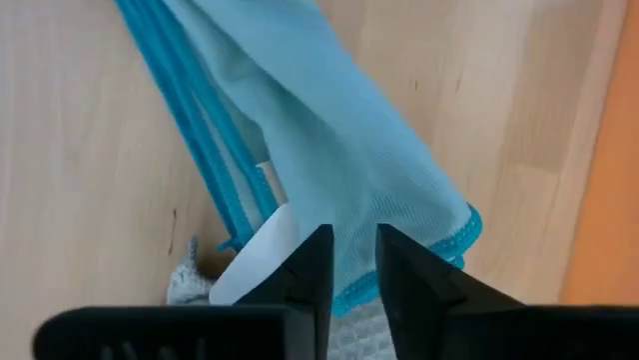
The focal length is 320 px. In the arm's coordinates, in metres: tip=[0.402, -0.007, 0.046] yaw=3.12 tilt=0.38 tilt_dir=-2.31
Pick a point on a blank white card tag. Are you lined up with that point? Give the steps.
Blank white card tag: pixel (274, 243)
Spot straight below the gripper: (317, 215)
Gap right in the picture ≈ -0.023 m
Gap up in the picture ≈ -0.006 m
Picture right, in the arm's axes = (cos(yaw), sin(yaw)) = (cos(3.12), sin(3.12)) = (-1.000, 0.022)
Picture up, in the arm's axes = (-sin(yaw), cos(yaw)) = (-0.022, -1.000)
Move = gap right × picture right + gap up × picture up = -0.023 × (-1.000, 0.022) + (-0.006) × (-0.022, -1.000) = (0.023, 0.005) m
Goal = tip + move = (0.402, -0.007) + (0.023, 0.005) = (0.425, -0.002) m
Length of the move = √(0.023² + 0.005²) = 0.024 m
Lined up (within 0.02 m)? 0.024 ≥ 0.02, so no
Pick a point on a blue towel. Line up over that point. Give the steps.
Blue towel: pixel (274, 100)
Spot straight below the gripper: (317, 215)
Gap right in the picture ≈ -0.022 m
Gap up in the picture ≈ 0.053 m
Picture right, in the arm's axes = (cos(yaw), sin(yaw)) = (cos(3.12), sin(3.12)) = (-1.000, 0.022)
Picture up, in the arm's axes = (-sin(yaw), cos(yaw)) = (-0.022, -1.000)
Move = gap right × picture right + gap up × picture up = -0.022 × (-1.000, 0.022) + 0.053 × (-0.022, -1.000) = (0.021, -0.053) m
Goal = tip + move = (0.402, -0.007) + (0.021, -0.053) = (0.423, -0.060) m
Length of the move = √(0.021² + (-0.053)²) = 0.057 m
Lined up before the move (within 0.02 m)? 0.057 ≥ 0.02, so no
